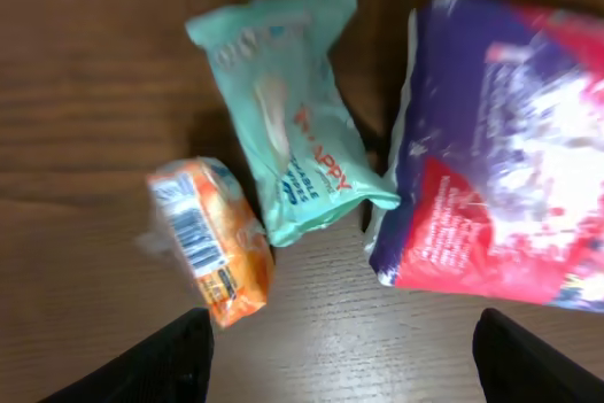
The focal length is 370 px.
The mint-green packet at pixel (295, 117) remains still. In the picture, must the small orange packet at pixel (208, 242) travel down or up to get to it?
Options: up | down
up
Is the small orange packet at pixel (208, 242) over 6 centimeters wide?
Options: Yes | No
No
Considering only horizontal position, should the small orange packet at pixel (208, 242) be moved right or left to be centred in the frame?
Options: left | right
right
